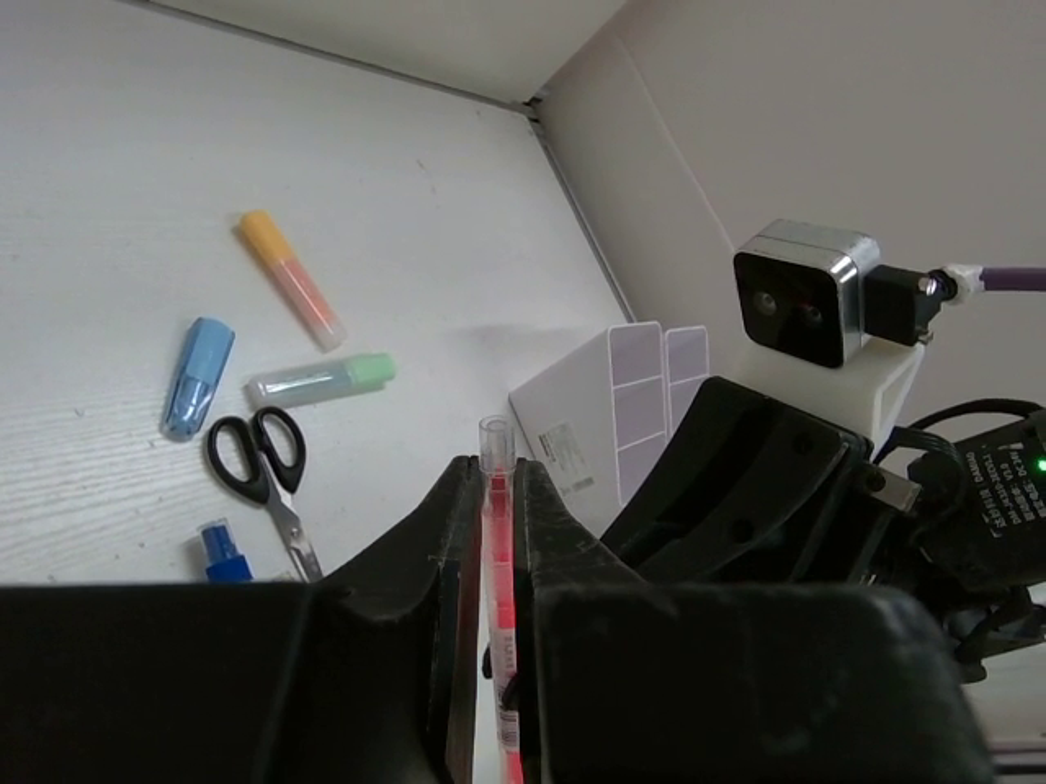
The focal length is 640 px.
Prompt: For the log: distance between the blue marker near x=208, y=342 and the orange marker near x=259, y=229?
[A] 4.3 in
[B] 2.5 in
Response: [A]

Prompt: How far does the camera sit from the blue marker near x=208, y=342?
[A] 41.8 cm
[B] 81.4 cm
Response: [A]

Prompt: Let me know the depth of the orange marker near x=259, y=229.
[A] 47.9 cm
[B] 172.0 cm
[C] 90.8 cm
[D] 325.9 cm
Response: [A]

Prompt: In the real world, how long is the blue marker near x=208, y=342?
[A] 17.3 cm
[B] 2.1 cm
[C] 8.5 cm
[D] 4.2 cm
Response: [C]

